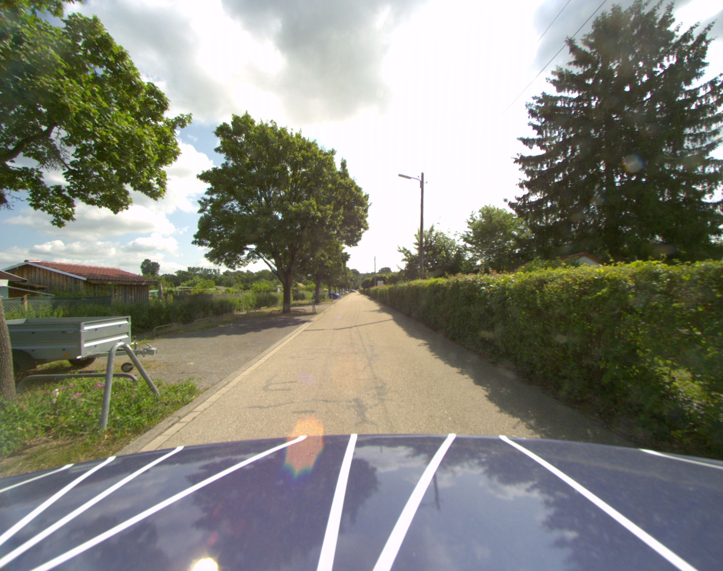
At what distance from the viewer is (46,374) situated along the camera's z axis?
587 centimetres

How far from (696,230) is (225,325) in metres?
21.7

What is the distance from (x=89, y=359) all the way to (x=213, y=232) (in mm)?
11813

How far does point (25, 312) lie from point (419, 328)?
12.2 m

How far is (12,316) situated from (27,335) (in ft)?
16.7

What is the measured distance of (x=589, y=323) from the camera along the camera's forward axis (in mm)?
3321

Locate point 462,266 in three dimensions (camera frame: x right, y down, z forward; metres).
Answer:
(7.57, -1.43, 21.90)

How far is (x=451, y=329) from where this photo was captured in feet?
26.8

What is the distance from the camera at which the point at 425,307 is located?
11034mm

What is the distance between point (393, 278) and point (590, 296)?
174 ft

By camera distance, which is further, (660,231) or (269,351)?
(660,231)

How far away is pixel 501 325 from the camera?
528cm

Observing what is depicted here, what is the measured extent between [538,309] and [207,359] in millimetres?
7186

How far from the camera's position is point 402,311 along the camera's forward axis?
56.3ft

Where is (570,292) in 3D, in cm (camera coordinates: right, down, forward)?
(260, 8, 367)

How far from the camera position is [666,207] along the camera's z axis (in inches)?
594

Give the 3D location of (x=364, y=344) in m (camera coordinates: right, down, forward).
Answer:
(0.09, 1.72, 8.40)

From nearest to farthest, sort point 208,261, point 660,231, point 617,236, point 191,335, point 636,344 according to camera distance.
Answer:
point 636,344
point 191,335
point 660,231
point 617,236
point 208,261

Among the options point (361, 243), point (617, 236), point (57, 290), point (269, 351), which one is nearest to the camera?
point (269, 351)

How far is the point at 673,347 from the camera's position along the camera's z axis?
2.44 meters

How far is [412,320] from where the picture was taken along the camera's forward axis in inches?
536

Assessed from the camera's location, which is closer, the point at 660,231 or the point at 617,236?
the point at 660,231

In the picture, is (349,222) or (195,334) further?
(349,222)
